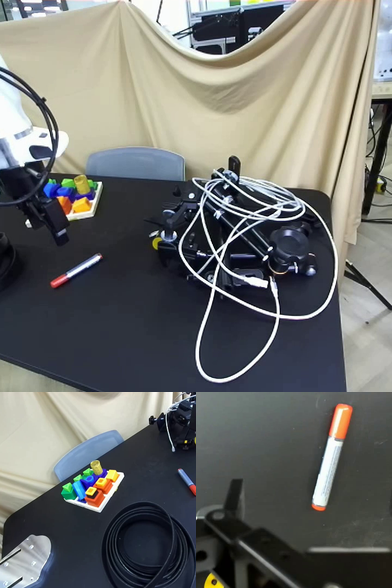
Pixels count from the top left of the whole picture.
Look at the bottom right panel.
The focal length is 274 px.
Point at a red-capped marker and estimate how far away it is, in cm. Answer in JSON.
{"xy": [330, 461], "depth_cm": 31.7}
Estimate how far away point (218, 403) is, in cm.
30.5
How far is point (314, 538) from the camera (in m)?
0.370
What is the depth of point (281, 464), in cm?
33.2
